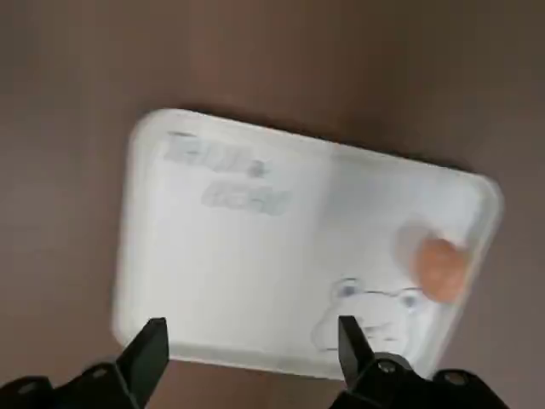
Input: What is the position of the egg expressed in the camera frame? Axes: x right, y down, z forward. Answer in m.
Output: (0.139, 0.052, 0.277)
